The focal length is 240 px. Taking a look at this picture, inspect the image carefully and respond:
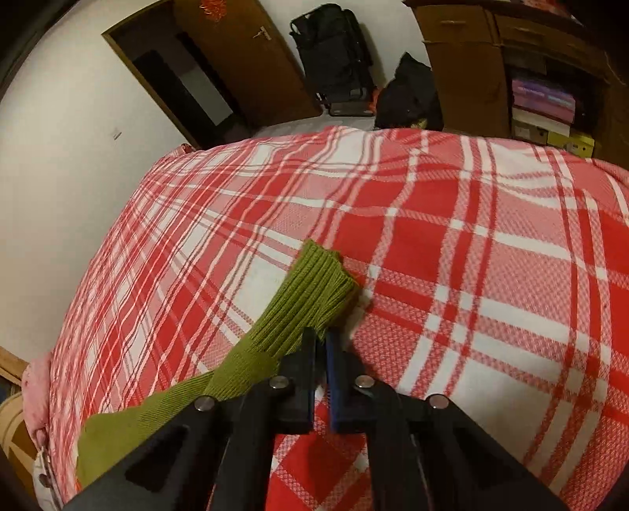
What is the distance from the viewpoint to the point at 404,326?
0.100m

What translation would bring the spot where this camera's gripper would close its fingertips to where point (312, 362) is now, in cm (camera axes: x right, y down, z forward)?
(-0.3, 0.0, -3.9)

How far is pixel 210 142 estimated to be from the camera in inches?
112.71

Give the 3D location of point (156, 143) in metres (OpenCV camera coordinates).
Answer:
(-1.354, -1.068, 1.502)

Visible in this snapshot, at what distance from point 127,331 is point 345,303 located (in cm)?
34.0

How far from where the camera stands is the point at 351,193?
0.551 ft

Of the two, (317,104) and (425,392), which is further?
(317,104)

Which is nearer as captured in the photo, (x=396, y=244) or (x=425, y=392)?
(x=425, y=392)

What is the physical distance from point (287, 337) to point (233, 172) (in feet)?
1.019

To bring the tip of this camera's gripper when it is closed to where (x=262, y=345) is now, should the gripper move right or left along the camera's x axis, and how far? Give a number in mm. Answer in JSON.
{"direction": "left", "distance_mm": 30}

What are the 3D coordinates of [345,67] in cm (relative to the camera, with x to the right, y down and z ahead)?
(18.1, -128.1, 112.4)

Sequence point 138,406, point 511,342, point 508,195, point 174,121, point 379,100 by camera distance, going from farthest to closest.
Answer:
point 174,121, point 379,100, point 138,406, point 508,195, point 511,342

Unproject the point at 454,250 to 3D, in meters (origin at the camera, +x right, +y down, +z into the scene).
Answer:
(0.065, -0.009, 0.101)

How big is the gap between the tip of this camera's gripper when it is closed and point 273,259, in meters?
0.075

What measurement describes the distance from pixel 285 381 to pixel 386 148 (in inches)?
7.22

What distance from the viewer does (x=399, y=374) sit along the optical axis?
0.090m

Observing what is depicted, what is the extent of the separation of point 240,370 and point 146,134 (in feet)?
7.276

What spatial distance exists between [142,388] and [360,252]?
27.3cm

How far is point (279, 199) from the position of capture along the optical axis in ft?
0.734

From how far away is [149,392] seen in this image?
18.8 cm

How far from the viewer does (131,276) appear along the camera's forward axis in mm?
351

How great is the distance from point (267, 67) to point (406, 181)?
219.5 cm

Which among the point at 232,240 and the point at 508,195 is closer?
the point at 508,195

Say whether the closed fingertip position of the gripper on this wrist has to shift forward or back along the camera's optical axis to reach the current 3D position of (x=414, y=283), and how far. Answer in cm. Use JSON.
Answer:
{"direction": "back", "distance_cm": 2.3}

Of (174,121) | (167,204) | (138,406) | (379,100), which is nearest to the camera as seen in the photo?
(138,406)

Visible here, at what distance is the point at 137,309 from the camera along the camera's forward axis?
28.1 cm

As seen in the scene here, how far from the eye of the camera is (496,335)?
71 mm
